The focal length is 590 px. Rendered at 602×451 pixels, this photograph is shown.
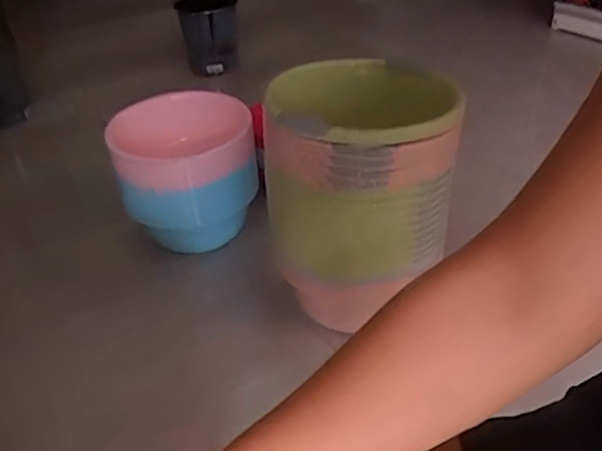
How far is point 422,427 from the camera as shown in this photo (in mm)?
363

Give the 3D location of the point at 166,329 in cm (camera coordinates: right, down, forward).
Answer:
(-28.9, 22.4, 127.0)

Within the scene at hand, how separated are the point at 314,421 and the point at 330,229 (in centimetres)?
59.4

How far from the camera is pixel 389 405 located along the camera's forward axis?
354 millimetres

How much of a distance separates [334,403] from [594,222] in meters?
0.182

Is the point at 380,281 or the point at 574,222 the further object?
the point at 380,281

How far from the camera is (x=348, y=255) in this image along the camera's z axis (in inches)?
38.81

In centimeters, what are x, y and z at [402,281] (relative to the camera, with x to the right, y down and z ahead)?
(18.8, 10.3, 109.0)

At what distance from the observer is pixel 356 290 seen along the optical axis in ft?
3.472

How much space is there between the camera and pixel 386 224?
98.3 centimetres

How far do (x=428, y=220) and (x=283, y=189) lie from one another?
0.994 ft

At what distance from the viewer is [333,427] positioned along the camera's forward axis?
364 millimetres

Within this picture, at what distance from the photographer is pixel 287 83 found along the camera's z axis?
3.550 feet

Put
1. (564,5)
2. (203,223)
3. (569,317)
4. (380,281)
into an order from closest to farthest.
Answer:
(569,317)
(380,281)
(203,223)
(564,5)

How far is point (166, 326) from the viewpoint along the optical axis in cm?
127.1

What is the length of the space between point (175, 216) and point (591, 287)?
3.434 ft

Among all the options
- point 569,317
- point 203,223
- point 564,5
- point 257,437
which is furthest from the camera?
point 564,5

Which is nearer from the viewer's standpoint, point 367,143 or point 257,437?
point 257,437

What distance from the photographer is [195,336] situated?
129.1cm

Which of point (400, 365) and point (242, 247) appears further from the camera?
point (242, 247)

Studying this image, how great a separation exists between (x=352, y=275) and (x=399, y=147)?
0.238 metres

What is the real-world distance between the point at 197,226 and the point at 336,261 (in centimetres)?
45.0

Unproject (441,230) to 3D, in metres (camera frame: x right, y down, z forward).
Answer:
(0.260, 0.009, 1.094)
